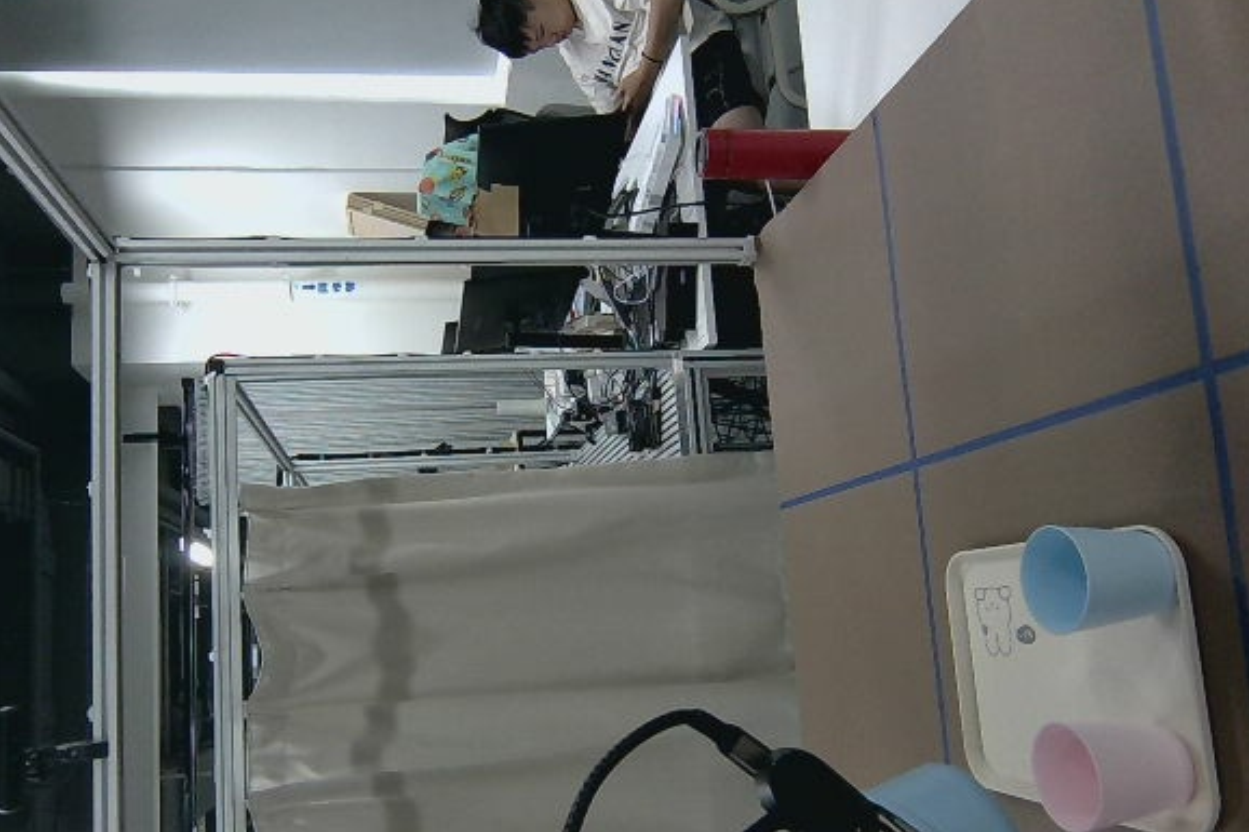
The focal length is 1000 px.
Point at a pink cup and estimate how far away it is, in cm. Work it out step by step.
Location: (1105, 774)
Edge pixels: (1113, 725), (1113, 824)
Apparent size = 824 - 725 = 99 px
Real size ~ 6.7 cm
Depth = focal length * real size / apparent size = 1000 * 6.7 / 99 = 67.7 cm
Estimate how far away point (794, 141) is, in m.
1.345
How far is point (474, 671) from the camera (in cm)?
192.7
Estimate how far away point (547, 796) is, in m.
1.914
